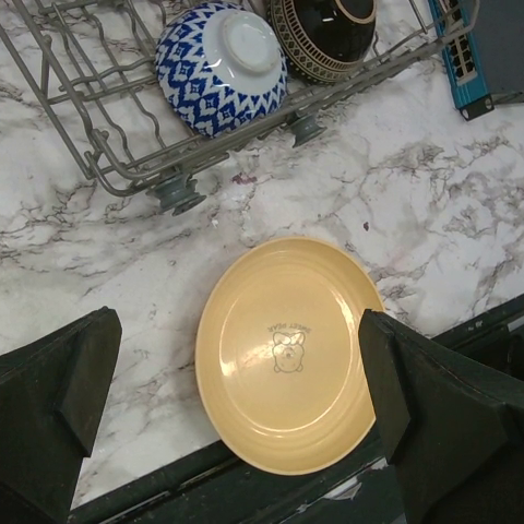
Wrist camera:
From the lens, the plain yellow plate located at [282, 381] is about 378 millimeters away.
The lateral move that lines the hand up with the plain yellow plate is 28 millimeters to the right.
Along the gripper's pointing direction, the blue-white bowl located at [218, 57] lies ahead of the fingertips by 243 millimeters.
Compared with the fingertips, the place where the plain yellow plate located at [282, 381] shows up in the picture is lower.
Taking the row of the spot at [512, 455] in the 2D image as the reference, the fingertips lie above it.
